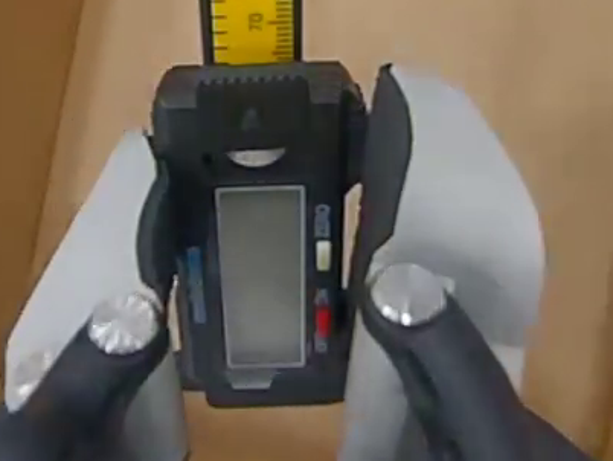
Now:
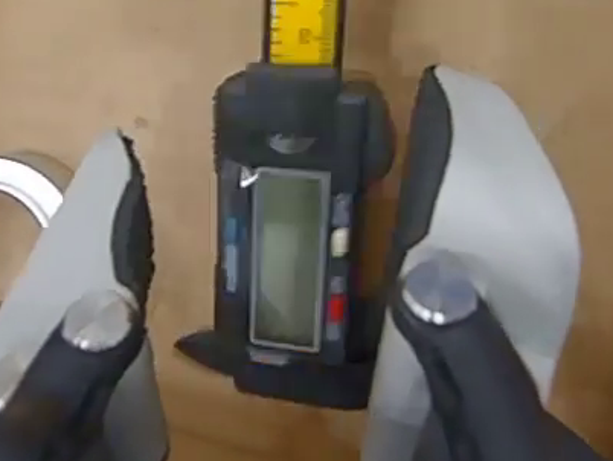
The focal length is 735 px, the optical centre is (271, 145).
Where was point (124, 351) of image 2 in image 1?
on the gripper
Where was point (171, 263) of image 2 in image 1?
hidden
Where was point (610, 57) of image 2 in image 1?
[582, 205]
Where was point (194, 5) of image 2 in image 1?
hidden
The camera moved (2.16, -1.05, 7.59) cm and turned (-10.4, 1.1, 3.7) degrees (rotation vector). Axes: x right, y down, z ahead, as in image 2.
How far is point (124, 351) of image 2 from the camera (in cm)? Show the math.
In image 1: it moves with the camera, so can't triangulate
Estimated depth ≈ 8.6 cm
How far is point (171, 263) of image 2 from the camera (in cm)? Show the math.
In image 1: hidden, so can't triangulate
Estimated depth ≈ 17.5 cm
